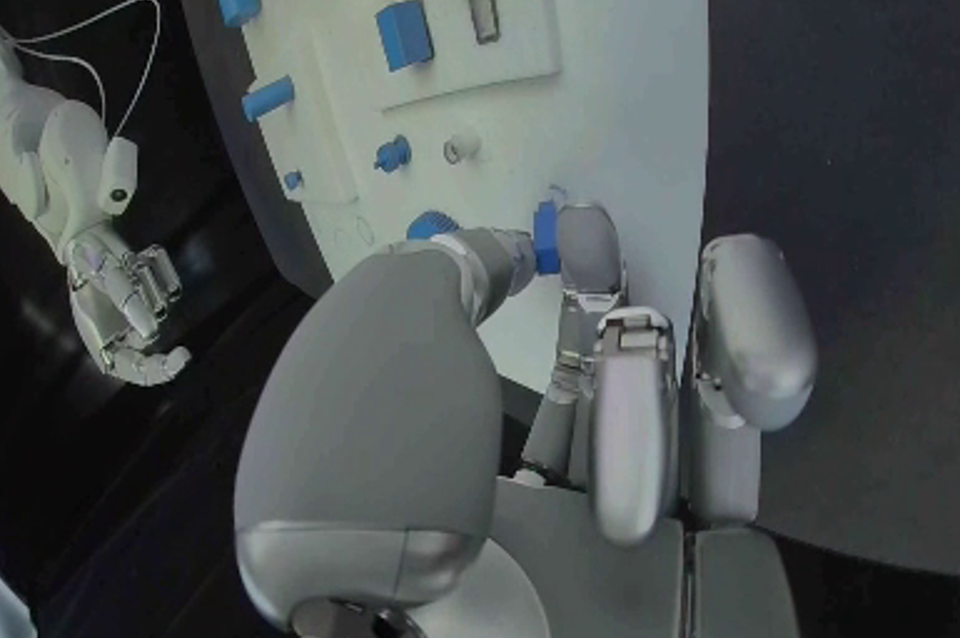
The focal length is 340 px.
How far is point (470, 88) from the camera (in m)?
0.14
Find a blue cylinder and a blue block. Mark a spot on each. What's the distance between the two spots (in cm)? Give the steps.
Blue cylinder: at (268, 98), depth ≈ 19.2 cm
Blue block: at (405, 36), depth ≈ 12.3 cm
Difference across the image ≈ 12.7 cm
Depth difference = 19.2 - 12.3 = 6.9 cm
Straight-line distance = √(difference across the image² + depth difference²) = √(12.7² + 6.9²) = 14.5 cm
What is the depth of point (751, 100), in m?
0.09
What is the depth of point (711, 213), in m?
0.11
